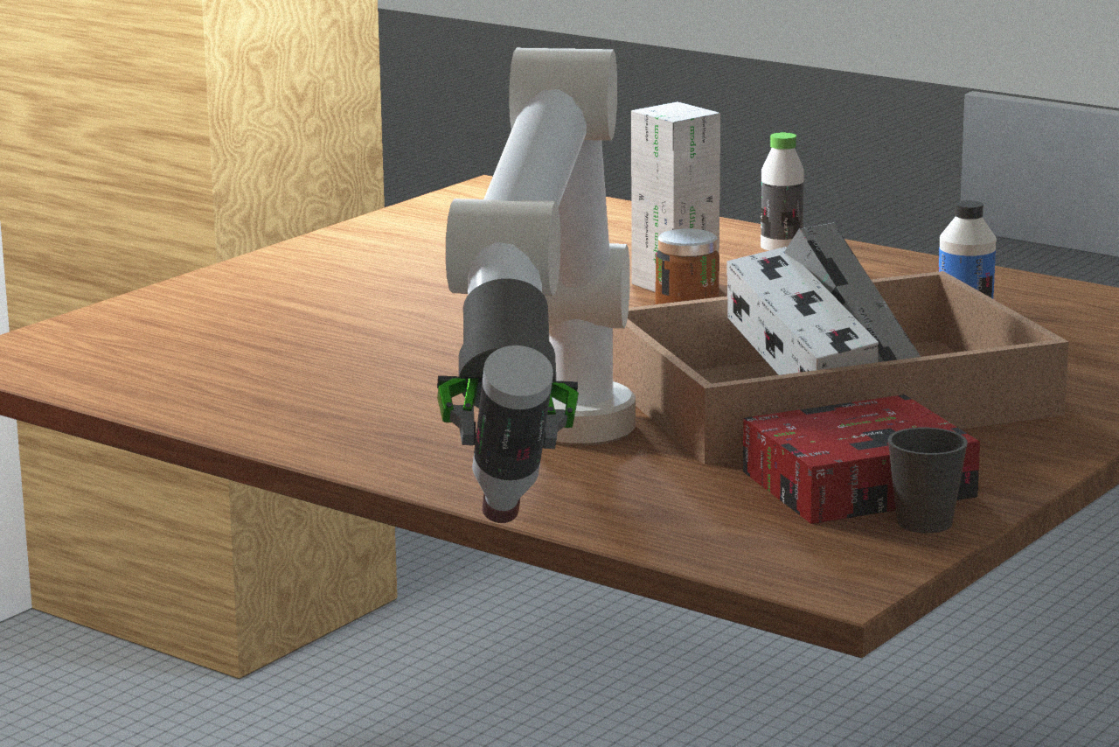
Operator: Tell me the distance between the camera and the box at pixel (840,456). In meters, please. Leave out the unit.
Robot: 2.28
Operator: Depth-wise, which is further back, pixel (975,308) or the cup at pixel (926,477)?
Robot: pixel (975,308)
Operator: Can you tell how far the bottle at pixel (969,248) is from the camera (meters)? Leave out the unit.
Robot: 2.81
Operator: Tell me how far it is between the cup at pixel (926,477) and the box at pixel (840,456). In meters, please. Leave out the unit.
Robot: 0.09
Operator: what is distance between the bottle at pixel (969,248) and pixel (975,308)
In meters, please. Leave out the unit.
Robot: 0.15
